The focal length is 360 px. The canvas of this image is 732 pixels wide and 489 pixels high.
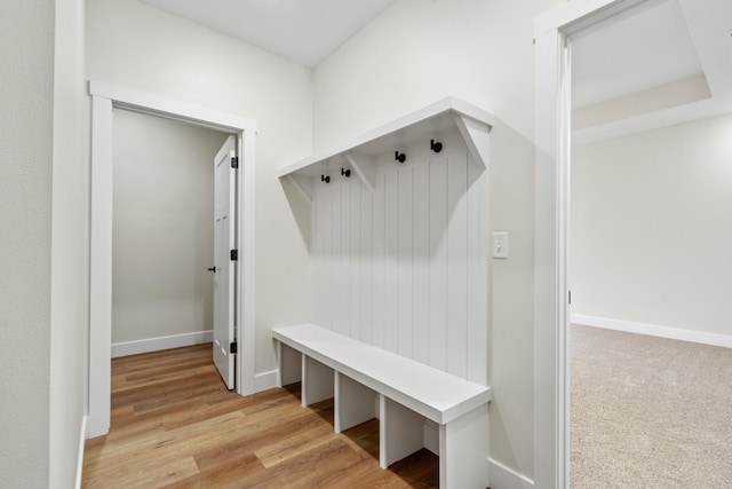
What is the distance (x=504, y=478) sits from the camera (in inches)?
62.2

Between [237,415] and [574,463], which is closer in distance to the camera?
[574,463]

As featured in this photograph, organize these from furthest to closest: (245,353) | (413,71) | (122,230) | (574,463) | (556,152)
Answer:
(122,230) → (245,353) → (413,71) → (574,463) → (556,152)

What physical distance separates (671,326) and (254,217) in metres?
4.75

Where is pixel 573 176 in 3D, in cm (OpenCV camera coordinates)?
(287, -93, 493)

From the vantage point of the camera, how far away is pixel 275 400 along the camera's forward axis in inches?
99.3

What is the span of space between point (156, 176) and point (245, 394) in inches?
99.5

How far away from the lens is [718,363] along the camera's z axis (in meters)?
3.23

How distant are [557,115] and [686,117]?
3804mm

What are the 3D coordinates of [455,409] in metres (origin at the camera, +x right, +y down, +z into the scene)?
(0.37, 0.68, 1.48)

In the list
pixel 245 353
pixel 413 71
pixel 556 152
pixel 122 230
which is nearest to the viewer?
pixel 556 152

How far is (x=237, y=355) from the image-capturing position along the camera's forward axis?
2.66 m

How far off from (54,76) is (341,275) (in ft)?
6.60

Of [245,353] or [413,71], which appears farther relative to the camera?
[245,353]

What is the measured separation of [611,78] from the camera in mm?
3695

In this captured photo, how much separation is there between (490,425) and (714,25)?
9.88 feet

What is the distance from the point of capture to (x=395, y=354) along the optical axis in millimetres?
2115

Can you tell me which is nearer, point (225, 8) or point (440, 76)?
point (440, 76)

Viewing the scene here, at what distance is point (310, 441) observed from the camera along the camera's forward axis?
1989 millimetres

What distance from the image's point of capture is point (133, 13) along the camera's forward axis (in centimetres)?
222

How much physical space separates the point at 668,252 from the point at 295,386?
4411 mm

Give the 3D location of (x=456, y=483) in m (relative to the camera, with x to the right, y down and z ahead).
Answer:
(0.39, 1.01, 1.51)

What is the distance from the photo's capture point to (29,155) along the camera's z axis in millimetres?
679
